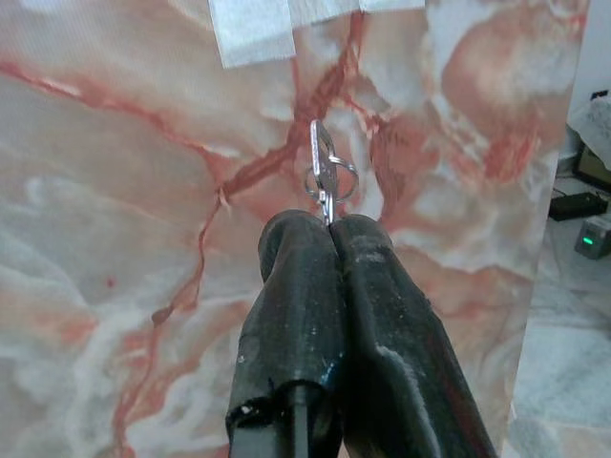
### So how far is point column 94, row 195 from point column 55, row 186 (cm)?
1.5 cm

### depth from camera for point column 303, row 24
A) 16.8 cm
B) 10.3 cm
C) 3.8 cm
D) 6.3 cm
A) 16.8 cm

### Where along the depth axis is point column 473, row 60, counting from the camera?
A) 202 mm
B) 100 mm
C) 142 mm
A) 202 mm

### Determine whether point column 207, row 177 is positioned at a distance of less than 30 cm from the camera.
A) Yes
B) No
A) Yes

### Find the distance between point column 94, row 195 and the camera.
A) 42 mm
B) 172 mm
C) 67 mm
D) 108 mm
B) 172 mm

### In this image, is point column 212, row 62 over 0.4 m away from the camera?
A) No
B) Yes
A) No

